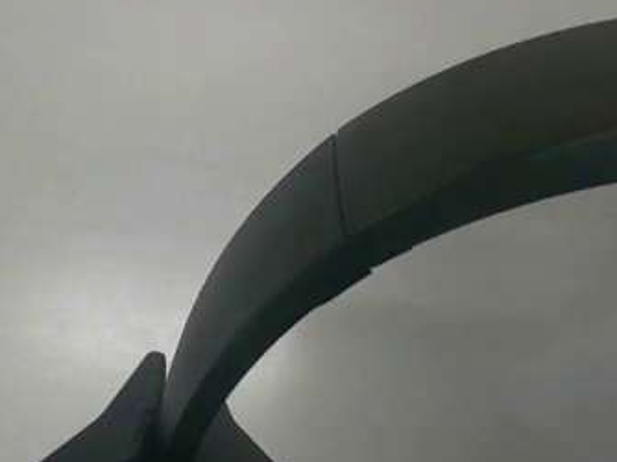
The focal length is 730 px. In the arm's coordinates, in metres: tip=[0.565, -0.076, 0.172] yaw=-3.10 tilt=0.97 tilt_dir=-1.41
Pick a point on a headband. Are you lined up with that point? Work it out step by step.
Headband: at (501, 113)
Spot straight below the gripper: (258, 355)
Error right in the image ≈ 0.048 m
Error up in the image ≈ 0.025 m
Image right, in the arm's axes = (cos(yaw), sin(yaw)) = (cos(-3.10), sin(-3.10)) = (-0.999, -0.042)
Image up, in the arm's axes = (-sin(yaw), cos(yaw)) = (0.042, -0.999)
Move = error right × image right + error up × image up = 0.048 × (-0.999, -0.042) + 0.025 × (0.042, -0.999) = (-0.047, -0.027) m
New position = tip + move = (0.565, -0.076) + (-0.047, -0.027) = (0.518, -0.103) m
Length of the move = √((-0.047)² + (-0.027)²) = 0.054 m
Lined up (within 0.02 m)? 0.054 ≥ 0.02, so no
